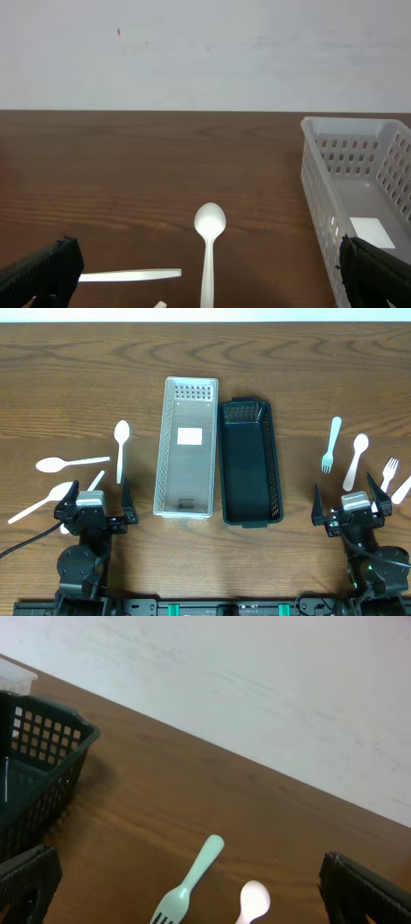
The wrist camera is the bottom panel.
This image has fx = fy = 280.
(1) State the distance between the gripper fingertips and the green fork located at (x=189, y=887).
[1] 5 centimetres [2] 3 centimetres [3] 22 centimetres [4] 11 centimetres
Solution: 3
